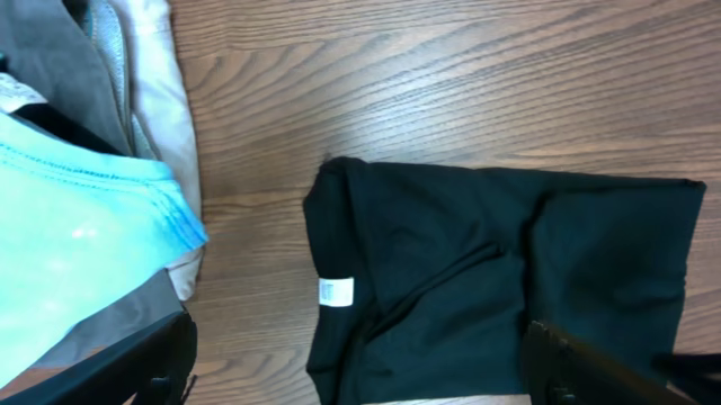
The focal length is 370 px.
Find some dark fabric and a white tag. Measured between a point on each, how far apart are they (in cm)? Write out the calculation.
Dark fabric: pixel (479, 251), depth ≈ 33.8 cm
White tag: pixel (334, 288), depth ≈ 34.3 cm
Difference across the image ≈ 13.9 cm
Depth difference = 34.3 - 33.8 = 0.5 cm
Straight-line distance = sqrt(difference across the image^2 + depth difference^2) = sqrt(13.9^2 + 0.5^2) = 13.9 cm
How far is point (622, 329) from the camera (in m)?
0.347
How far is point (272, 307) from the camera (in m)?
0.356
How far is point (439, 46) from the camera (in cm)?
32.2
